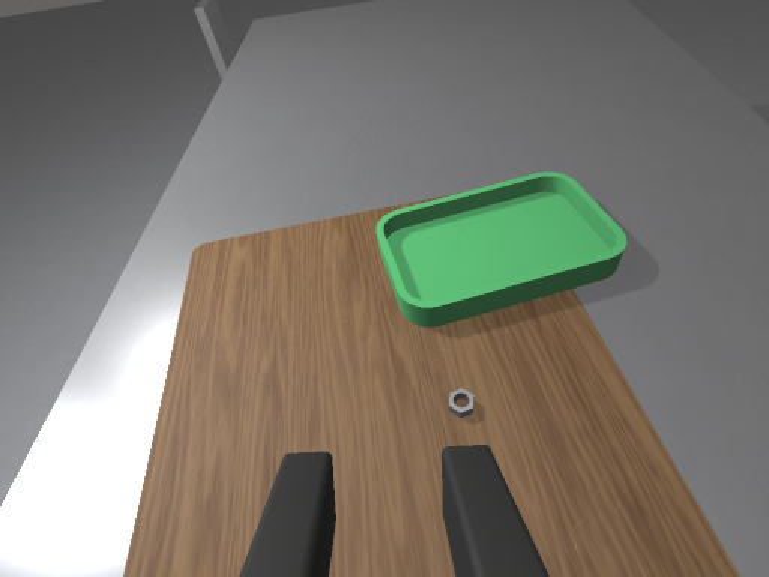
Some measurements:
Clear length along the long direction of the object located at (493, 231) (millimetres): 177
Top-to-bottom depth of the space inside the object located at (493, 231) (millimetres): 18
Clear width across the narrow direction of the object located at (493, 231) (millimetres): 110
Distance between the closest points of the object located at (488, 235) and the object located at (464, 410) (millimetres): 61
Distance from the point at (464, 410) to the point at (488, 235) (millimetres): 175
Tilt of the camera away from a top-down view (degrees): 42
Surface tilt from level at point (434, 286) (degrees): 0
